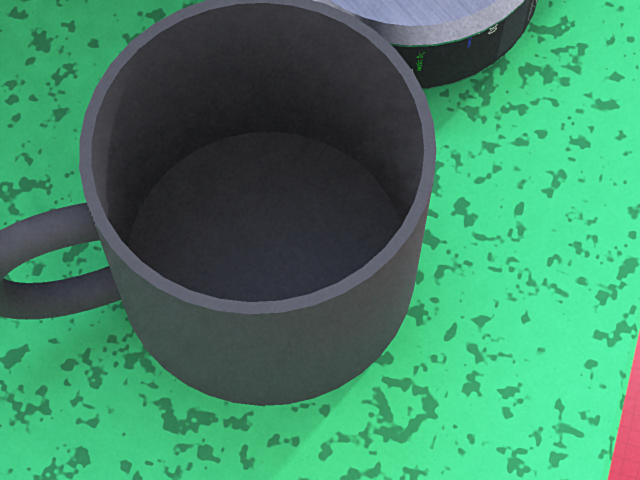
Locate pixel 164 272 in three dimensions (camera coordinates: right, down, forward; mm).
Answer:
(-45, 9, 417)

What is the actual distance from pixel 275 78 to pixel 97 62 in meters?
0.073

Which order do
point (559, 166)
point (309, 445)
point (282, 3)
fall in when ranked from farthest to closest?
1. point (559, 166)
2. point (309, 445)
3. point (282, 3)

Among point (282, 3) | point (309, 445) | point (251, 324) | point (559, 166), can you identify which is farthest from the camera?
point (559, 166)

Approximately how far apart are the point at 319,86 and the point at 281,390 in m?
0.085

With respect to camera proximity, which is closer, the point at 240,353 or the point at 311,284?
the point at 240,353

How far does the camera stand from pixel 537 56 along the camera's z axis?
17.68 inches

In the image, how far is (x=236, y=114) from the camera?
42.1 cm

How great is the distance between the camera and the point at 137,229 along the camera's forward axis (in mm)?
422

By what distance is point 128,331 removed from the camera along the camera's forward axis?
1.358 feet

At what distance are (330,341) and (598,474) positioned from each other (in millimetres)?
90

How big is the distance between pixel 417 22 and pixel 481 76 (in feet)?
0.145

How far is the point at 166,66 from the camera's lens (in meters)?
0.380

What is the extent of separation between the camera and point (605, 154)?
1.431 ft

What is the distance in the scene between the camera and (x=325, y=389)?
403 mm

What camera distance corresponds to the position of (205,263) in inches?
16.44

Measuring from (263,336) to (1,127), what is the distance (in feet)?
0.442

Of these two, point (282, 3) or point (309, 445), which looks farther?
point (309, 445)

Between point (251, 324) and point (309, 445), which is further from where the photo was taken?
point (309, 445)

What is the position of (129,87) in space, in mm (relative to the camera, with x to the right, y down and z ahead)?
(-49, -39, 371)

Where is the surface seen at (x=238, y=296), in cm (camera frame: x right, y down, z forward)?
(-2.3, 1.6, 41.4)

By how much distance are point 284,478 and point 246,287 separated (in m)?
0.056

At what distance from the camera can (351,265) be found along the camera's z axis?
0.418 m
